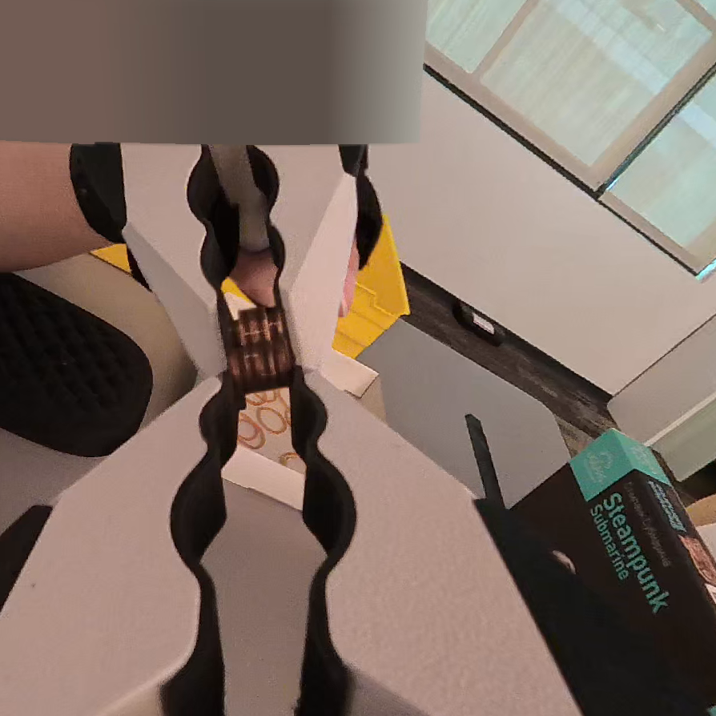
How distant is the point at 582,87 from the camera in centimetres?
299.8

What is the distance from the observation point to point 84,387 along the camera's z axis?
0.40 metres

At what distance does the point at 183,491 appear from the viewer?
9.3 cm

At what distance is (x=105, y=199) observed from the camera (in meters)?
0.18

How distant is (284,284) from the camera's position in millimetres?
161

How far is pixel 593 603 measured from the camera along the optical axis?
0.265 feet

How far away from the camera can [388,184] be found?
306.7cm

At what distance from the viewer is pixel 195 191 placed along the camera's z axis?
0.623 ft

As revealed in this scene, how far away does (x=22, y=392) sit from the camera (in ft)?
1.20
